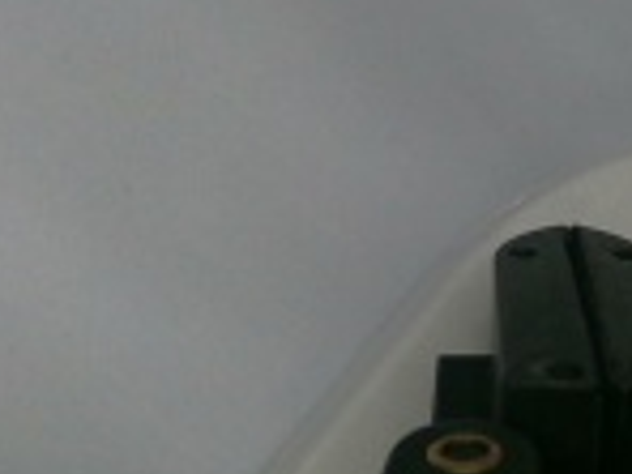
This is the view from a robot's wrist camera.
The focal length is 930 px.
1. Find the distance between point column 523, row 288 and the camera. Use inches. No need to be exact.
~3 inches.
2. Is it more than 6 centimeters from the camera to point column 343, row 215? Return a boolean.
True
